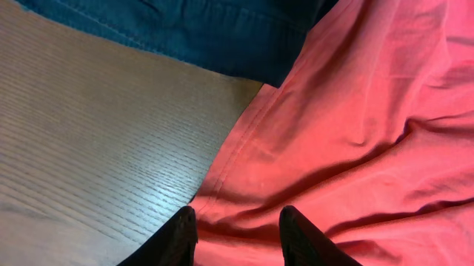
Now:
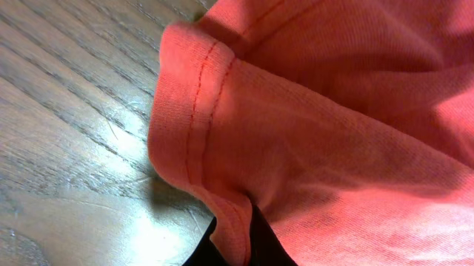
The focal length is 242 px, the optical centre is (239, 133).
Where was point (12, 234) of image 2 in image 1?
out of view
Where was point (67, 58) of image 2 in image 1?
[146, 227]
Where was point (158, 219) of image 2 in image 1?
out of view
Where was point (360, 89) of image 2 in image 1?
[248, 217]
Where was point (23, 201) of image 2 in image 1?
out of view
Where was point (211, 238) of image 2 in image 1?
on the gripper
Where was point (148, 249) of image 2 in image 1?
out of view
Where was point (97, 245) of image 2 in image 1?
out of view
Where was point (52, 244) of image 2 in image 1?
out of view
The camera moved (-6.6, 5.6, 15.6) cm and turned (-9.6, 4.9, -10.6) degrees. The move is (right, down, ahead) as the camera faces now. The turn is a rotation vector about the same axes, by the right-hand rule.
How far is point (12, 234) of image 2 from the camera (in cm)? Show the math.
In image 1: out of view, so can't triangulate
Depth by eye ~ 9.0 cm
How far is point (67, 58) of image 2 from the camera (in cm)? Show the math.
In image 1: (146, 227)
Lens distortion: small
With the camera's turn undone = (146, 227) rotated by (9.6, -4.9, 10.6) degrees = (114, 166)
Shift in y = 166 - 58 = 108 px
Pixels from centre = 166 - 133 = 33 px
Depth = (focal length * move down - pixels from centre * move ahead) / shift = (242 * 5.6 - 33 * 15.6) / 108 = (1355.2 - 514.8) / 108 = 840.4 / 108 = 7.8 cm
